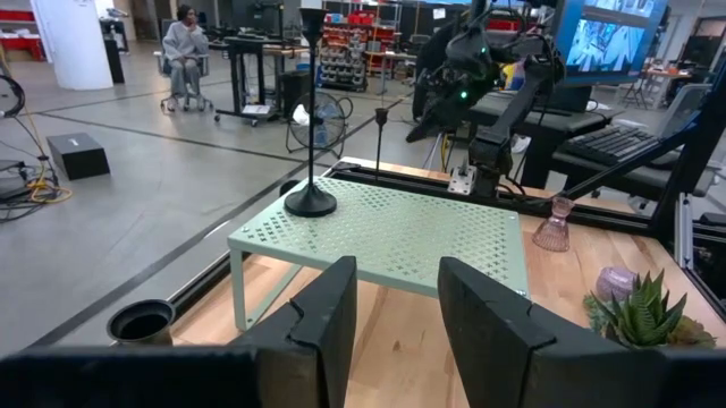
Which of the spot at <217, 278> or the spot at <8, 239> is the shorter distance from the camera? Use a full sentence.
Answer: For the spot at <217, 278> versus the spot at <8, 239>, closer to the camera is the spot at <217, 278>.
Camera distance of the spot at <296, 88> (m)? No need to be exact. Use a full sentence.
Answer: Seen from the camera, the spot at <296, 88> lies at a depth of 4.1 m.
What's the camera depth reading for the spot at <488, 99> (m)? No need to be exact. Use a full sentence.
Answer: In this image, the depth of the spot at <488, 99> is roughly 1.3 m.
